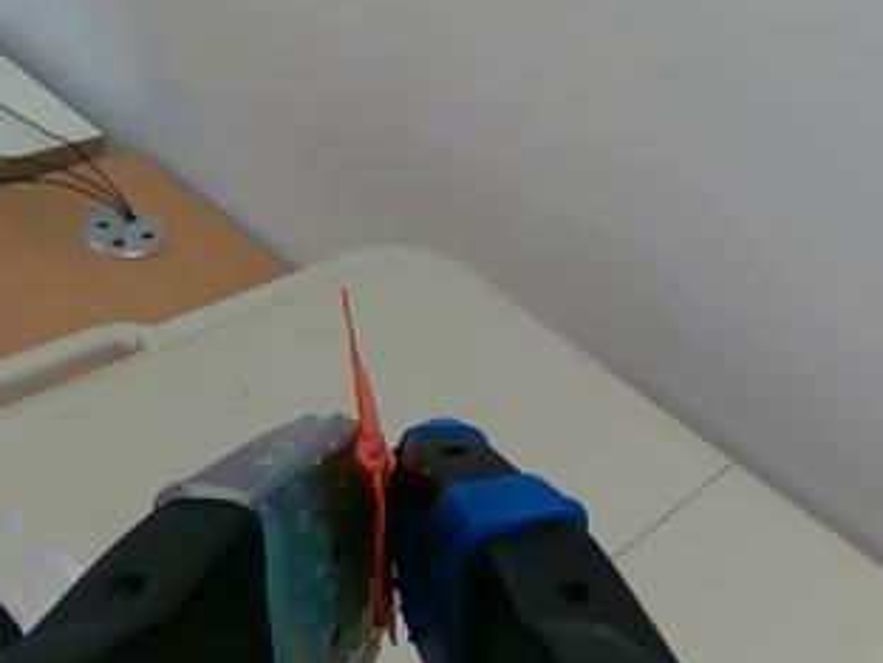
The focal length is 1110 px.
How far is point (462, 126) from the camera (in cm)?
84.8
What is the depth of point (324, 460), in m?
0.119
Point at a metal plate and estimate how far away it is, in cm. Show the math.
Position in the image: (120, 236)
Edges: (83, 236), (162, 236)
Span in pixels = 162 - 83 = 79 px
Physical span ≈ 7.1 cm
Depth = focal length × physical span / span in pixels = 1110 × 7.1 / 79 = 99.8 cm
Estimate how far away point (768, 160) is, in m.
0.697
